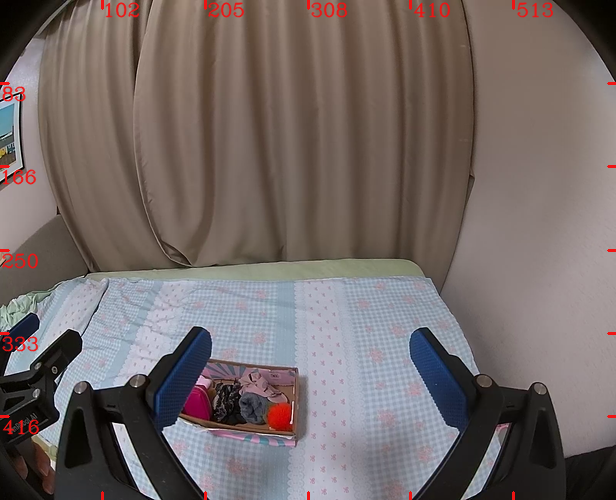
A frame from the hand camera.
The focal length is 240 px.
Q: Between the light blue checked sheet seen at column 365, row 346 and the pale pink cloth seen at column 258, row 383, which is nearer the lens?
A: The pale pink cloth
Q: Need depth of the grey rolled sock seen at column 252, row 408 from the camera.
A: ~458 millimetres
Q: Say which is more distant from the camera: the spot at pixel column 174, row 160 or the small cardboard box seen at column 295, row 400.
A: The spot at pixel column 174, row 160
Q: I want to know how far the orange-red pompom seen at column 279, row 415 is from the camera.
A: ~434 millimetres
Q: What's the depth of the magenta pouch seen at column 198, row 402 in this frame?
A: ~436 millimetres
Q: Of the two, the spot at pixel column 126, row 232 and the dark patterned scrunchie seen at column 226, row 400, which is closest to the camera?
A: The dark patterned scrunchie seen at column 226, row 400
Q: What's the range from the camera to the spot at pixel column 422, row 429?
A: ~416 millimetres
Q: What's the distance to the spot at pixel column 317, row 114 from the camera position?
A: ~721 millimetres
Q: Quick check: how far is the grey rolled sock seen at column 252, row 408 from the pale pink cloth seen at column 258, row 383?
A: ~65 millimetres
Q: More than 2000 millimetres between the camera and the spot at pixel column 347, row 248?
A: No
